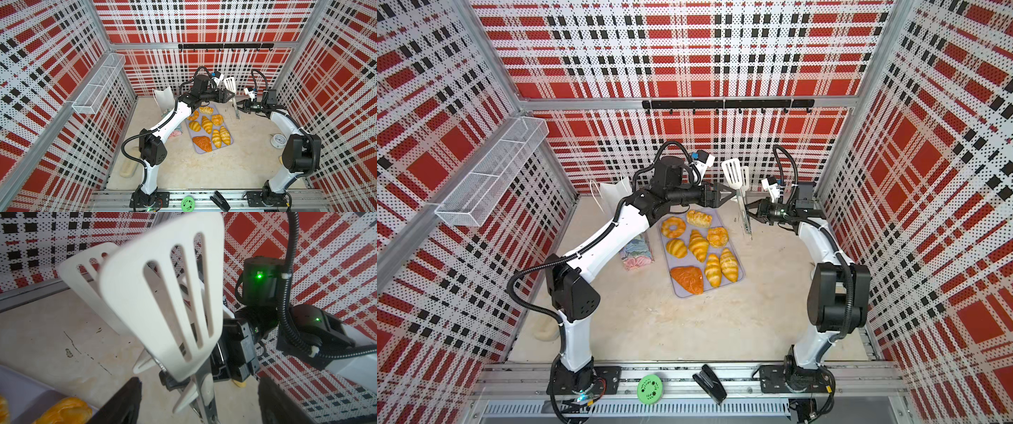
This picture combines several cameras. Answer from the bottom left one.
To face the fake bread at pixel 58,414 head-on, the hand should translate 231 mm left and 194 mm down.
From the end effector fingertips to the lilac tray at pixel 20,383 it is 387 mm.
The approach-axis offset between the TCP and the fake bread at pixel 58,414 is 92 mm.
